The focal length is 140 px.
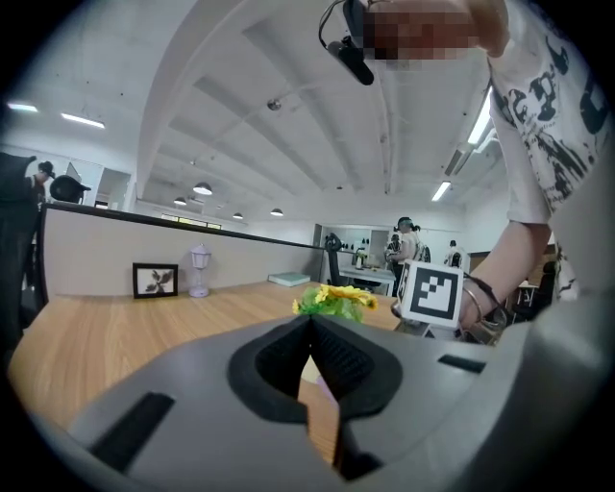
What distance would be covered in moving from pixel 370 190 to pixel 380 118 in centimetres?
335.9

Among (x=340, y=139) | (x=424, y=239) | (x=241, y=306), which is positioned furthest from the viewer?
(x=424, y=239)

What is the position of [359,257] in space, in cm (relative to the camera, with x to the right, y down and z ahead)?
(90.6, 22.5, 245.4)

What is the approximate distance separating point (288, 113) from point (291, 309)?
349.0 cm

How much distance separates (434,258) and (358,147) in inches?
166.03

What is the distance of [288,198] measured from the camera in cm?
632.2

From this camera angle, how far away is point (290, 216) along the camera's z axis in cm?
627.4

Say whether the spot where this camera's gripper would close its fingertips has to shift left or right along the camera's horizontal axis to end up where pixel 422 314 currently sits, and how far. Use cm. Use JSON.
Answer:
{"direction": "right", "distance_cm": 10.9}

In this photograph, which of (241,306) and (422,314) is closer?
(422,314)

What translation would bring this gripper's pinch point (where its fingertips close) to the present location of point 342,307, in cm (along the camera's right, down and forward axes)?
(5.2, 5.8, 12.6)

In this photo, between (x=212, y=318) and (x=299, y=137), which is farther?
(x=299, y=137)

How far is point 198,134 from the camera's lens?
2559 mm

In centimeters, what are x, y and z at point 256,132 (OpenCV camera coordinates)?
(-124.0, -267.7, 283.0)

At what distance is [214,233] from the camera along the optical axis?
1.787 feet

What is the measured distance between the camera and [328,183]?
523.5 centimetres

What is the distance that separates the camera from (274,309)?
46.4cm

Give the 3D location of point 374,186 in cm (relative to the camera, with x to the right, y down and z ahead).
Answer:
(242.7, -211.5, 485.2)

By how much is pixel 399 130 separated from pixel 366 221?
3.406 metres

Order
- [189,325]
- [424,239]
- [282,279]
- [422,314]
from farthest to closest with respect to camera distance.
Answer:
[424,239] → [282,279] → [189,325] → [422,314]

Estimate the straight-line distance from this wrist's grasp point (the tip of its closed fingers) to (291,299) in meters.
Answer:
0.524

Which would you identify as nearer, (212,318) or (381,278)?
(212,318)

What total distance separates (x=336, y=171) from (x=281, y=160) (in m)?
1.789

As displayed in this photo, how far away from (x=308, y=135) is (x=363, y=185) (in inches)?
114.97

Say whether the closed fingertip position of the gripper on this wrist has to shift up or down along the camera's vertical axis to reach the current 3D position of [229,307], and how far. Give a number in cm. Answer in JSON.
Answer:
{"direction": "down", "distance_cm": 15.4}

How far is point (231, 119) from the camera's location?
237.4 centimetres

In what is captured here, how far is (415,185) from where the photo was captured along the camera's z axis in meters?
3.996

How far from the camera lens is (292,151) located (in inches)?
144.69
